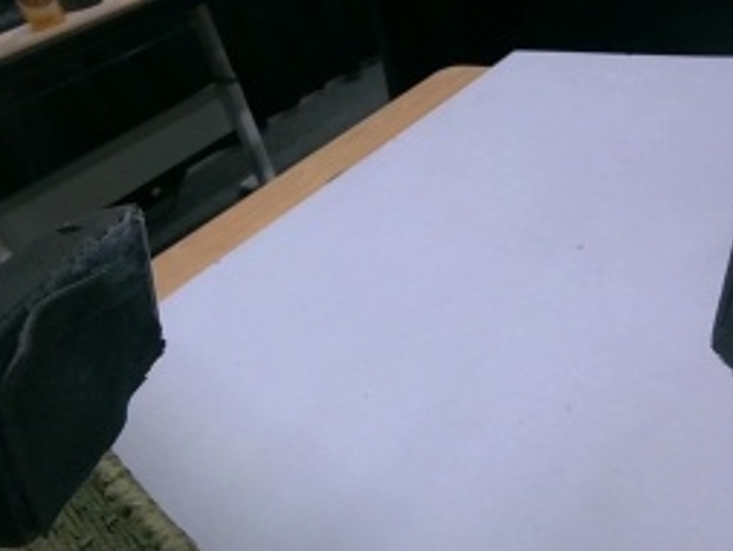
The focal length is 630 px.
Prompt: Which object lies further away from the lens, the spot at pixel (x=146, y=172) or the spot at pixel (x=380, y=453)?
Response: The spot at pixel (x=146, y=172).

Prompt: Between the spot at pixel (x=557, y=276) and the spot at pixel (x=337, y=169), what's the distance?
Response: 27.6 cm.

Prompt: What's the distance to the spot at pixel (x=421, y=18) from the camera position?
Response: 141.6 cm.

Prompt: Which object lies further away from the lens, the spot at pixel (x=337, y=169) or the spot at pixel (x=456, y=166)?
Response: The spot at pixel (x=337, y=169).

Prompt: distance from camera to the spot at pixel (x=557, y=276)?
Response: 35.6 cm.

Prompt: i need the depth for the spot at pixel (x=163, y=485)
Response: 31.0 cm.

